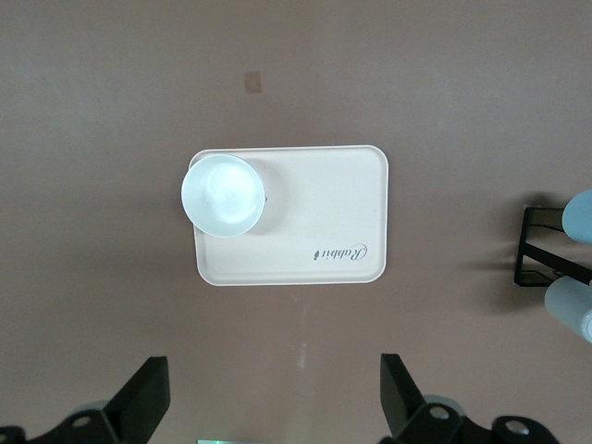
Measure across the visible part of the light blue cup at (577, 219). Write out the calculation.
Actual size ≈ 6.0 cm
Edges: (577, 195), (577, 240)
Size in the image = 240 − 195 = 45 px
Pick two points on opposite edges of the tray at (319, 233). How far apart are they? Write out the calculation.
Actual size ≈ 22.0 cm
Edges: (288, 148), (292, 284)
Size in the image = √((292 − 288)² + (284 − 148)²) = 136 px
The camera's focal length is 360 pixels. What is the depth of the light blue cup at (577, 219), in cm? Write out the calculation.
Depth = focal length × actual size ÷ size in the image = 360 × 6.0 ÷ 45 = 48.0 cm
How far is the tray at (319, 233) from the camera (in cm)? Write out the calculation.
Depth = focal length × actual size ÷ size in the image = 360 × 22.0 ÷ 136 = 58.2 cm
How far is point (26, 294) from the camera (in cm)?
60.7
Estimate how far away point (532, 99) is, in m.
0.529
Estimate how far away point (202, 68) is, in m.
0.524
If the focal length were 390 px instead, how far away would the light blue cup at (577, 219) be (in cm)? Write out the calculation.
Depth = focal length × actual size ÷ size in the image = 390 × 6.0 ÷ 45 = 52.0 cm
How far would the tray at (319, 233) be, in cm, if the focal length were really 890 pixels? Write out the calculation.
Depth = focal length × actual size ÷ size in the image = 890 × 22.0 ÷ 136 = 144.0 cm
